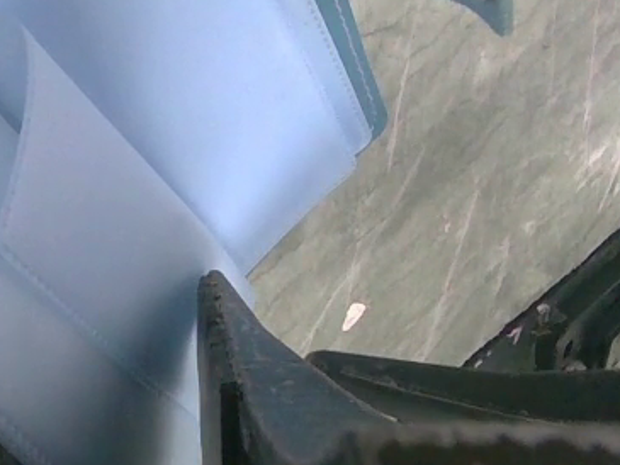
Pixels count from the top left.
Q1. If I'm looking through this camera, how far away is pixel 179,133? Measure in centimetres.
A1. 13.8 cm

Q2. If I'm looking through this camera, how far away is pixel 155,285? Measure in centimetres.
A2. 11.8 cm

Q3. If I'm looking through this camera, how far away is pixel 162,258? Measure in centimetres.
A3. 12.2 cm

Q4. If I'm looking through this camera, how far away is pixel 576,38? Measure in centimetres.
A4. 24.9 cm

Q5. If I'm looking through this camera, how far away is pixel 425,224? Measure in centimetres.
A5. 23.8 cm

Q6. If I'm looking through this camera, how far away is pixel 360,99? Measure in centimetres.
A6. 17.1 cm

